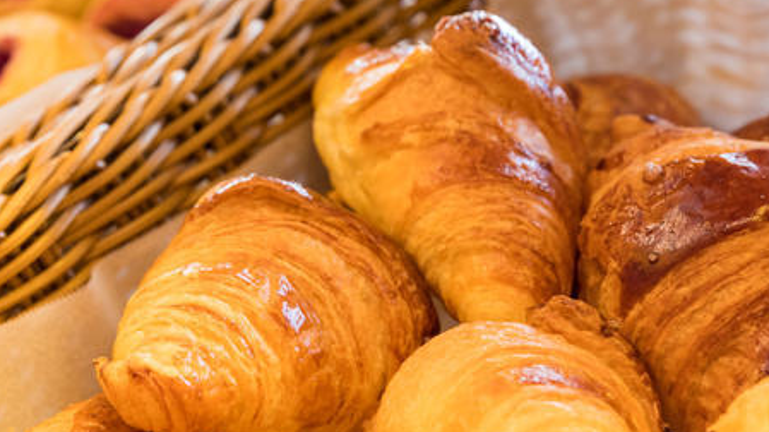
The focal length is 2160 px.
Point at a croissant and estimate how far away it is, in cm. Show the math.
Pixel: (266, 324)
Endpoints: (101, 386), (413, 270)
Apparent span = √((413 − 101)² + (386 − 270)²) = 333 px
Physical span ≈ 9.2 cm
Depth = focal length × physical span ÷ apparent span = 2160 × 9.2 ÷ 333 = 59.7 cm
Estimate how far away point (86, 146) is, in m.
0.64
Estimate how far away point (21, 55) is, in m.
0.76
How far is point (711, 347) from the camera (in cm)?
57.6
